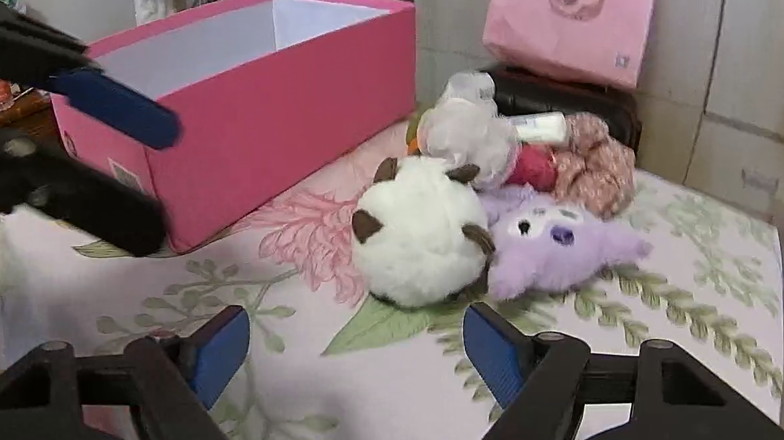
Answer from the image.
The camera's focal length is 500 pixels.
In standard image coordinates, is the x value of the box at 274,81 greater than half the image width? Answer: no
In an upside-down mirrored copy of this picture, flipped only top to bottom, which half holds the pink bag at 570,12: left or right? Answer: right
